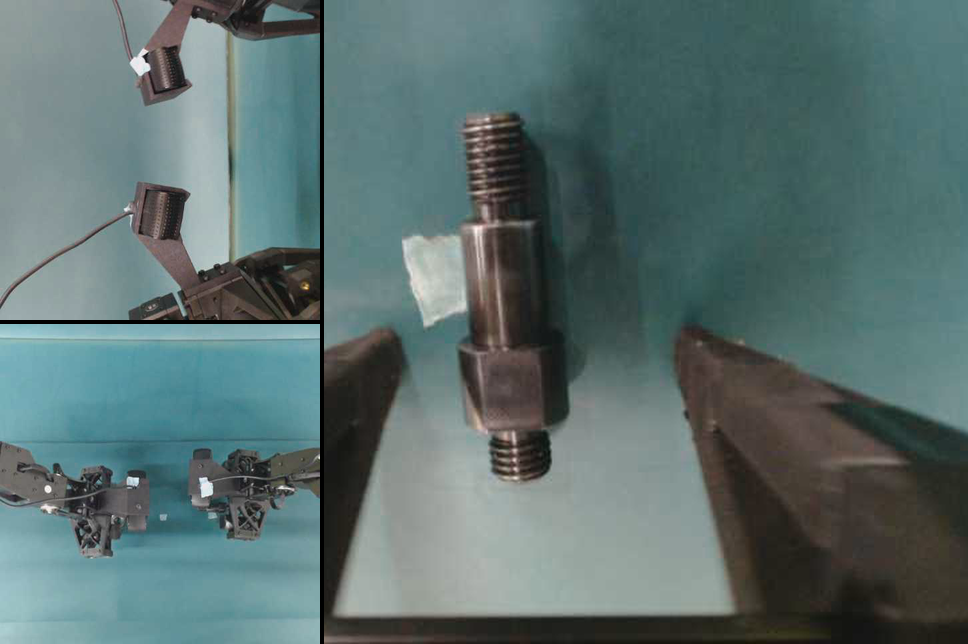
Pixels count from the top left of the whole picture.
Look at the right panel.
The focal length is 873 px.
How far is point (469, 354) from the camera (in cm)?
14.7
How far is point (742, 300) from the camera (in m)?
0.159
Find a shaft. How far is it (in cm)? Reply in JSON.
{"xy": [505, 329], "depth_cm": 14.6}
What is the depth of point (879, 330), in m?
0.161
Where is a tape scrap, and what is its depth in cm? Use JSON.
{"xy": [434, 278], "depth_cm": 15.8}
